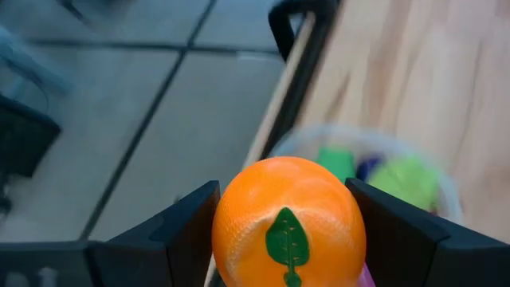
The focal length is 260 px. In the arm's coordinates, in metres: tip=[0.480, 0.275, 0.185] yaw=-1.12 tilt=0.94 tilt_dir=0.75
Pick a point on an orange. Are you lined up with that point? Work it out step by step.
Orange: at (288, 231)
Going straight down, the gripper lands at: (281, 191)
Error right in the picture ≈ 0.009 m
Error up in the picture ≈ -0.023 m
Picture right, in the arm's axes = (cos(yaw), sin(yaw)) = (cos(-1.12), sin(-1.12)) = (0.436, -0.900)
Picture up, in the arm's axes = (-sin(yaw), cos(yaw)) = (0.900, 0.436)
Move = error right × picture right + error up × picture up = 0.009 × (0.436, -0.900) + (-0.023) × (0.900, 0.436) = (-0.017, -0.018) m
Goal = tip + move = (0.480, 0.275) + (-0.017, -0.018) = (0.463, 0.257) m
Distance to move = √((-0.017)² + (-0.018)²) = 0.025 m
Lined up (within 0.02 m)? 0.025 ≥ 0.02, so no
